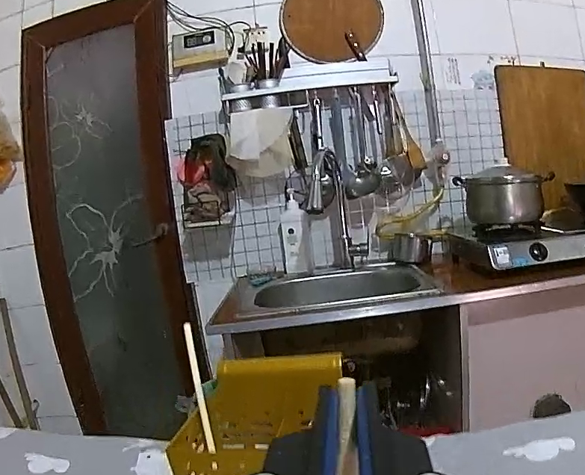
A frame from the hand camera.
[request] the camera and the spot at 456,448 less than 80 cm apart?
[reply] yes
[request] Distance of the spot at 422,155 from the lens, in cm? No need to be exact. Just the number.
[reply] 150
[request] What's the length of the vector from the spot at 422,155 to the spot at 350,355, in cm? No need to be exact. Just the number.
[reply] 75
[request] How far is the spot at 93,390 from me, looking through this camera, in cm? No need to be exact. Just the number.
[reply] 171
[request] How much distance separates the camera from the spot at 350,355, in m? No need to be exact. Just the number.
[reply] 1.14
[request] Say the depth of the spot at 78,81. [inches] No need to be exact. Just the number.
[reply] 62
